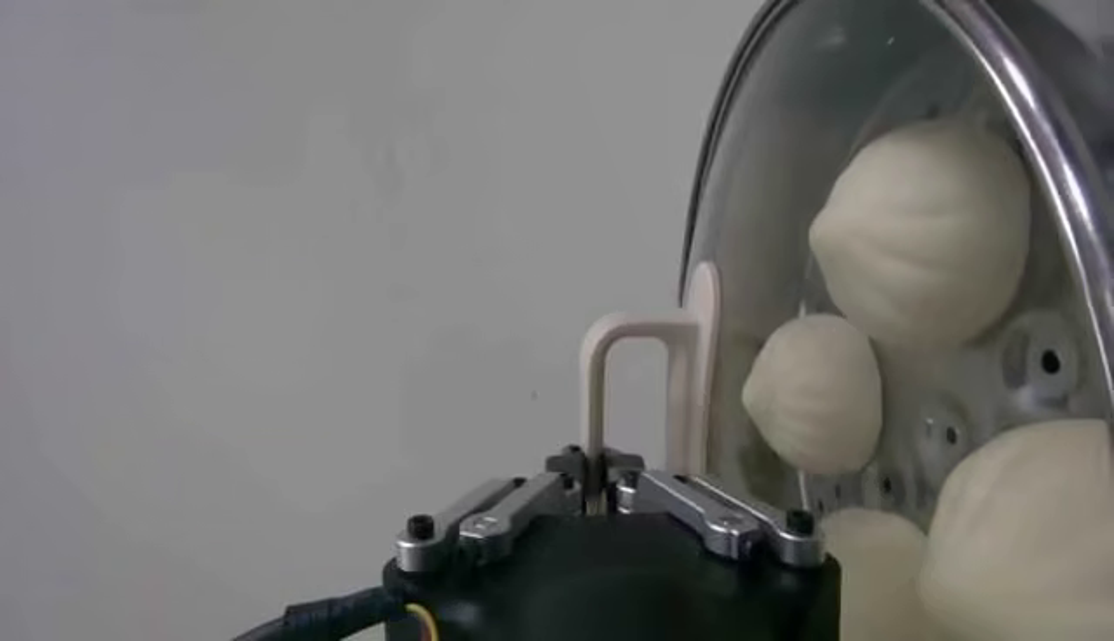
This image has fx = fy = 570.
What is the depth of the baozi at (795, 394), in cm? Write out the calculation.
True size ≈ 6.3 cm
Edges: (742, 394), (879, 394)
Size in pixels = 879 − 742 = 137 px
Depth = focal length × true size / size in pixels = 570 × 6.3 / 137 = 26.2 cm
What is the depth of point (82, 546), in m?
0.537
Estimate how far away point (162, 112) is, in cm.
50.2
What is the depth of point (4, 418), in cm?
52.1
